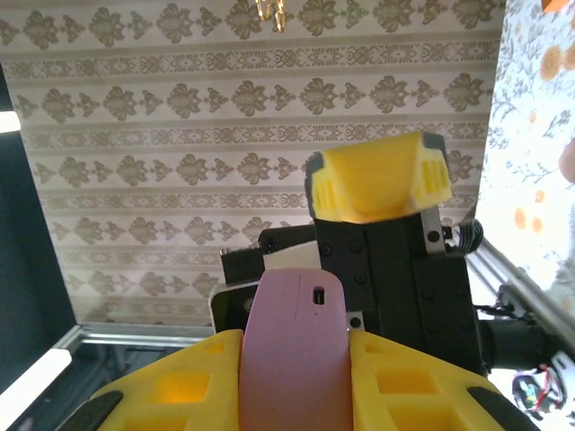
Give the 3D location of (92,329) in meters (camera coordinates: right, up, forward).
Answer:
(-0.522, -0.302, 0.915)

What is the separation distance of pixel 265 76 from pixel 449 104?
35.6cm

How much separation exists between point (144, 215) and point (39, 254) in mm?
2351

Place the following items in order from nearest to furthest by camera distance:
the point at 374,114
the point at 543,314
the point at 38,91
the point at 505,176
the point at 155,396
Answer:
1. the point at 155,396
2. the point at 543,314
3. the point at 505,176
4. the point at 374,114
5. the point at 38,91

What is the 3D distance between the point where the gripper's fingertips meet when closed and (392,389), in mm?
29

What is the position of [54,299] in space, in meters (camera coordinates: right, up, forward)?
(-1.837, -0.657, 2.704)

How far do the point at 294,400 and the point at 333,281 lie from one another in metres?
0.036

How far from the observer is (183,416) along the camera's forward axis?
0.191 feet

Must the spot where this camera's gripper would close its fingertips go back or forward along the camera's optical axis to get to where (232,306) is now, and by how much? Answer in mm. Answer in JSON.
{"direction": "forward", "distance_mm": 81}

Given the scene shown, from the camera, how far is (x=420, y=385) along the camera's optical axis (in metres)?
0.072

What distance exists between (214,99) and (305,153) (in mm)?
214

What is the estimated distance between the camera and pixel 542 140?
1.450ft

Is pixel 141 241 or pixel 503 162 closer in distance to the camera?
pixel 503 162

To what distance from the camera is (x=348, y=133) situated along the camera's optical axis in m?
0.699

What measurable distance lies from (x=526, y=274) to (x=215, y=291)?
1.557 ft

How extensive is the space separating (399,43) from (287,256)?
0.590 metres

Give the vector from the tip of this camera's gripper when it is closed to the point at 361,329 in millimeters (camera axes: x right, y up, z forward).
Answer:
(34, -20, 78)

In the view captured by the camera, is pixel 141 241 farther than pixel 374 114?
Yes

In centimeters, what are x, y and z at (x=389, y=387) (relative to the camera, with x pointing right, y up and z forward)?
(2.1, -3.6, 7.2)

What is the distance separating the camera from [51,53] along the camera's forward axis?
701mm

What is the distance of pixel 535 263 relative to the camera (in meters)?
0.456

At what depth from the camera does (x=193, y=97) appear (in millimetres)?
705

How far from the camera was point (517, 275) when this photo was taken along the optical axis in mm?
500

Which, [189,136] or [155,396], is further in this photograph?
[189,136]

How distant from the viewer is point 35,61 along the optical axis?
0.710 m

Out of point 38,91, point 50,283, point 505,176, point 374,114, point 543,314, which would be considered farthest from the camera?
point 50,283

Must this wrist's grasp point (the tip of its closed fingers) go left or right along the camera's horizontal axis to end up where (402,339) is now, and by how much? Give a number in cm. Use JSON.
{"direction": "right", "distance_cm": 5.2}
